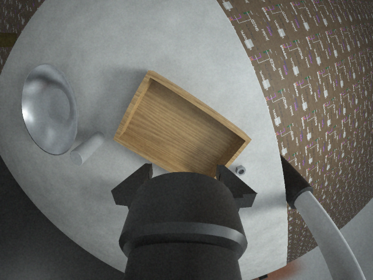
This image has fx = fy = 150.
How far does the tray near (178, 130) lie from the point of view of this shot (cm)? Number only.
27.3
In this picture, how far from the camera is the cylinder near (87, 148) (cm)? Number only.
21.8
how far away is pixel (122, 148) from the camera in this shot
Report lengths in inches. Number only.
11.5
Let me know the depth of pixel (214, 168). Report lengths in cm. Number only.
29.4
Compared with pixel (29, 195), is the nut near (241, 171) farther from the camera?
No
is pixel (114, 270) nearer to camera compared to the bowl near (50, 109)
No
